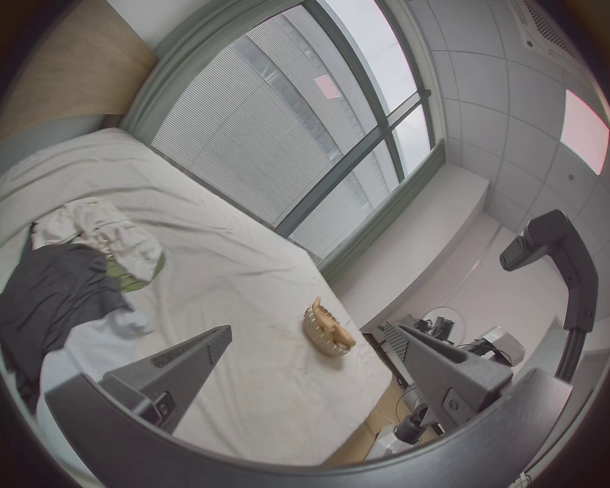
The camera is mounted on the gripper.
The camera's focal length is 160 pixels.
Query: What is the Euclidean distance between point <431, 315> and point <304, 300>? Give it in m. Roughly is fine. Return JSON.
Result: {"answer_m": 2.30}
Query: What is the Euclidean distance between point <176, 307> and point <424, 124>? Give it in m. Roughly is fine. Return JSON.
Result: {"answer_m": 2.99}
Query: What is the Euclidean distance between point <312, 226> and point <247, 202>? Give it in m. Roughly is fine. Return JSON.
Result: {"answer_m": 0.73}
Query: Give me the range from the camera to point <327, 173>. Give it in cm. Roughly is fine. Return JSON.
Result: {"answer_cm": 156}
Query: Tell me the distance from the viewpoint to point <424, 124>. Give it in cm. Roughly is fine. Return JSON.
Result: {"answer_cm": 164}
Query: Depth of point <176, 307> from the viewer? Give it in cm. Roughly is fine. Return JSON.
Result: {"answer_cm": 33}
